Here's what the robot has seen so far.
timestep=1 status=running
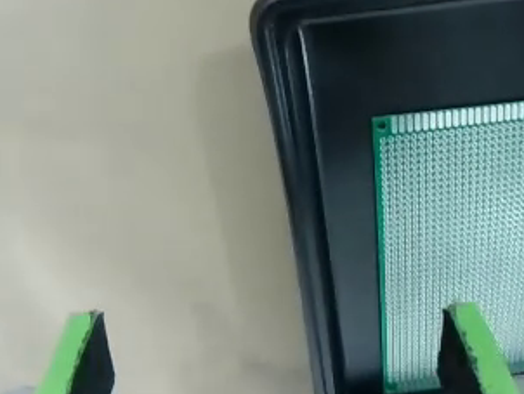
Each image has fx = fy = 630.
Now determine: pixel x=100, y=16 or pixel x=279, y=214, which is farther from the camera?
pixel x=279, y=214
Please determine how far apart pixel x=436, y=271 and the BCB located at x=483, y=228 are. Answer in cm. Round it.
2
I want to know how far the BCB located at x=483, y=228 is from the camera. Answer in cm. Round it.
21
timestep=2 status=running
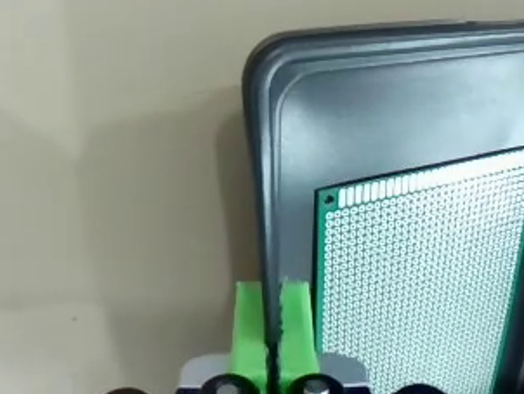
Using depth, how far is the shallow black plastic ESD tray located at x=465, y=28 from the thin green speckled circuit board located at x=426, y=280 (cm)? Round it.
9
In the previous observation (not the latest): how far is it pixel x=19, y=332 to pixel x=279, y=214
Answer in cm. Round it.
12
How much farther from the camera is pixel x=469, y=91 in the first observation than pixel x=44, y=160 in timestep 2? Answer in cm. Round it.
5
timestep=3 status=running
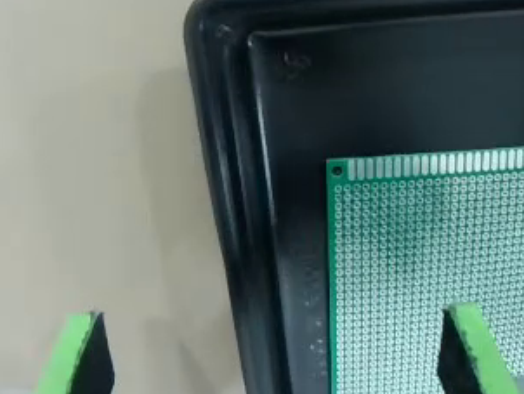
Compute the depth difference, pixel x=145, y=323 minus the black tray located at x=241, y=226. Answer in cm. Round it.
4
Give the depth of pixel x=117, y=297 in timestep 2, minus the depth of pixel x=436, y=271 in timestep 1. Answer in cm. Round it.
-6
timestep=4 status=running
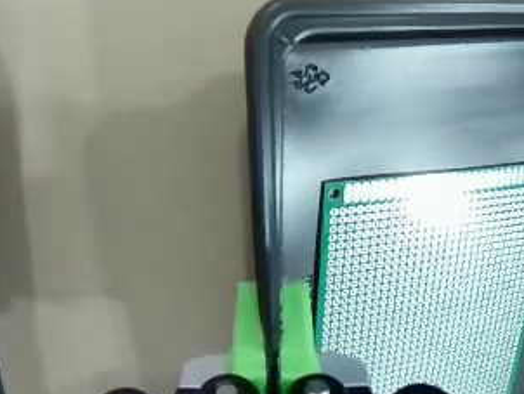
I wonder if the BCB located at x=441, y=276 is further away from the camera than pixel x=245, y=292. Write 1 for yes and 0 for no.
1
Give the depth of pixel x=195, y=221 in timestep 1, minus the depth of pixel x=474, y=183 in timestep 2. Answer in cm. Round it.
3
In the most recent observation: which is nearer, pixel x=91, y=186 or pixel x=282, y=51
pixel x=282, y=51
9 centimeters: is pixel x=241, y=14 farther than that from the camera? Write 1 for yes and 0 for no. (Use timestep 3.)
1
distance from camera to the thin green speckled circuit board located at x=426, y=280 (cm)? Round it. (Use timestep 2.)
19
